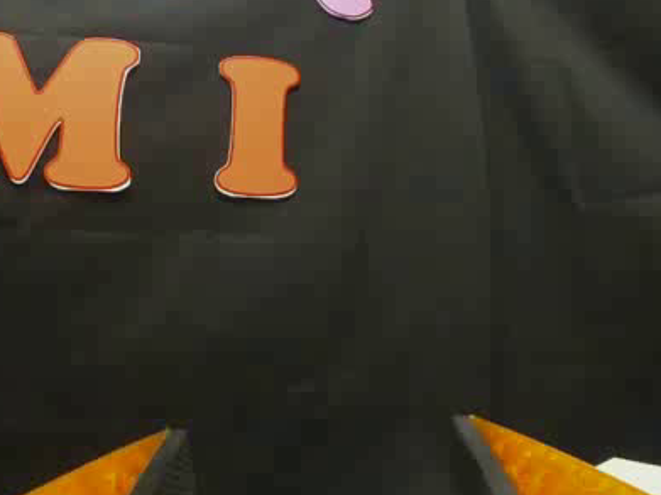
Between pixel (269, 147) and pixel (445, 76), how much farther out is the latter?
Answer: The difference in camera distance, pixel (445, 76) minus pixel (269, 147), is 18.5 centimeters.
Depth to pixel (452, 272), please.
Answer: The distance from the camera to pixel (452, 272) is 125.9 centimeters.
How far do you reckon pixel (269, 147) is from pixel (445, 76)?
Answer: The 3D distance between pixel (269, 147) and pixel (445, 76) comes to 51.9 centimeters.
